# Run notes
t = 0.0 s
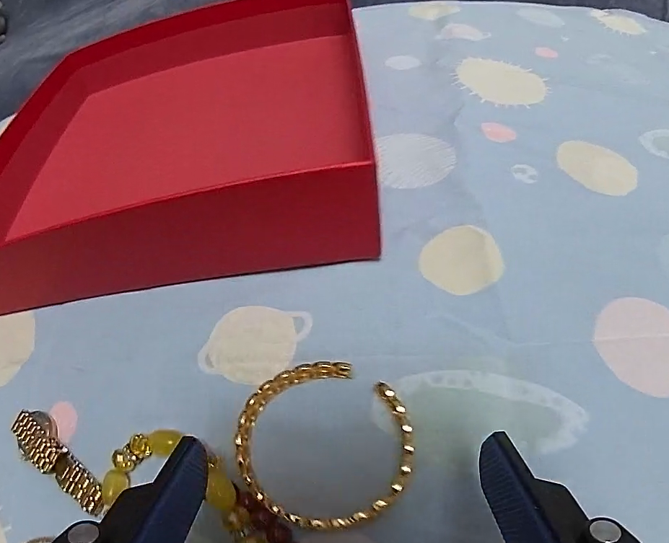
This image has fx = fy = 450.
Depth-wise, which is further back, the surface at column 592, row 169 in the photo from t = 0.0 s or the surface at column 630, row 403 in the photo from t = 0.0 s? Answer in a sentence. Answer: The surface at column 592, row 169 in the photo from t = 0.0 s is further away.
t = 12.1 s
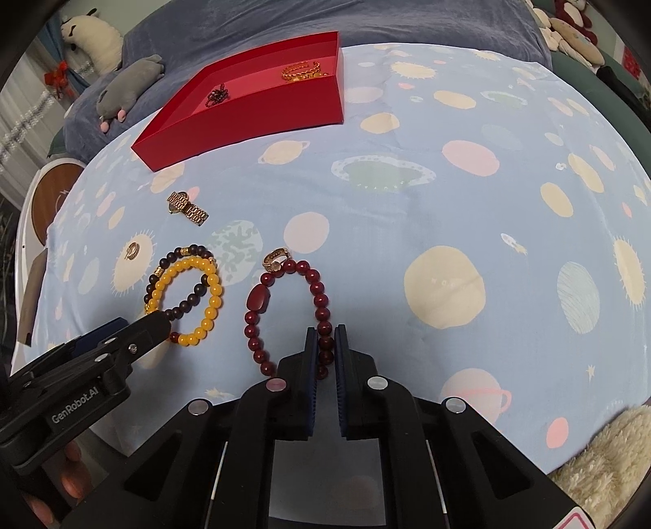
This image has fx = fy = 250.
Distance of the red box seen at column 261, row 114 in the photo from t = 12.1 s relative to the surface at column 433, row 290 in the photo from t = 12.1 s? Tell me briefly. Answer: Straight line: 20.2 centimeters.
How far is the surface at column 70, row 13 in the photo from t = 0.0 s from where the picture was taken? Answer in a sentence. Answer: The camera is 84.0 centimeters from the surface at column 70, row 13 in the photo from t = 0.0 s.
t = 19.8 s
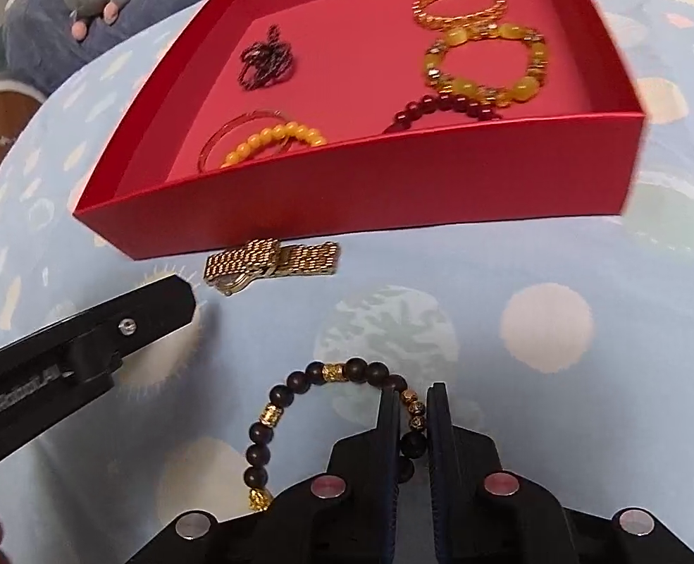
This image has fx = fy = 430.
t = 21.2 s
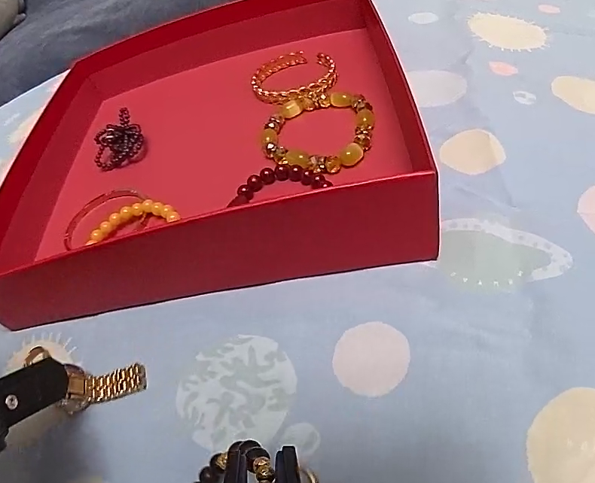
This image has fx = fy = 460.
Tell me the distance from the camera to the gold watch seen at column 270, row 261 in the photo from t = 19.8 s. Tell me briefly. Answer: The depth is 17.6 centimeters.
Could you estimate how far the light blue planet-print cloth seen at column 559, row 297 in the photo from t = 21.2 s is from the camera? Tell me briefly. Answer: Depth: 16.9 centimeters.
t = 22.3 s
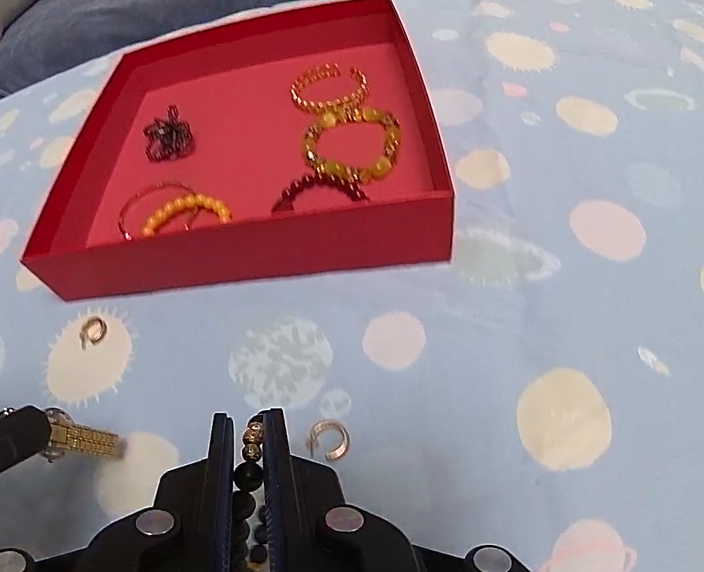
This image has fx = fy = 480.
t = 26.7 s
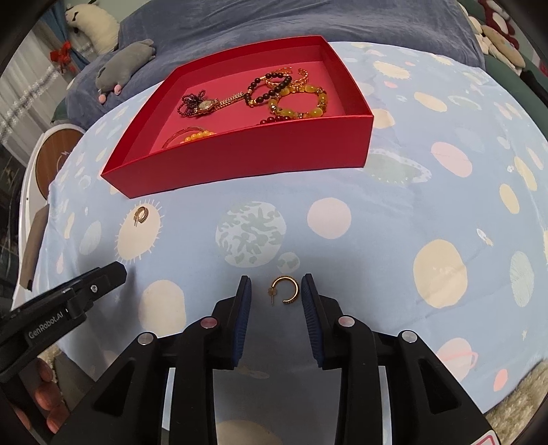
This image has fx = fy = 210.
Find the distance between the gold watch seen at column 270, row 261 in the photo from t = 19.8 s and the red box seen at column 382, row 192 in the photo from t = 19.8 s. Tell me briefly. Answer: The distance is about 5.6 centimeters.
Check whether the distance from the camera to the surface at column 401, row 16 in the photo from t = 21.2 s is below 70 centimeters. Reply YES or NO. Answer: YES
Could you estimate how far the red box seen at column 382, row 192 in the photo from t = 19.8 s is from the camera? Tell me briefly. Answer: Estimated at 14.9 centimeters.
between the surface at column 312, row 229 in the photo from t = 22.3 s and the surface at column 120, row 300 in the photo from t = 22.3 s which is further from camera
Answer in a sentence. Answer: The farther one is the surface at column 120, row 300 in the photo from t = 22.3 s.
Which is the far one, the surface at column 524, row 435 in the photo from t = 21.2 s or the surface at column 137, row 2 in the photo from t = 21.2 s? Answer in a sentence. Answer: The surface at column 137, row 2 in the photo from t = 21.2 s is more distant.
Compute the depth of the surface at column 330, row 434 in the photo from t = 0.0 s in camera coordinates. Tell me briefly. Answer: 14.2 centimeters.
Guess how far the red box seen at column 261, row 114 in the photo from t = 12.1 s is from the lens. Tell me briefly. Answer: Depth: 19.0 centimeters.
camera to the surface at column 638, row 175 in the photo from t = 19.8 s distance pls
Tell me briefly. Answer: Roughly 14.0 centimeters from the viewpoint.
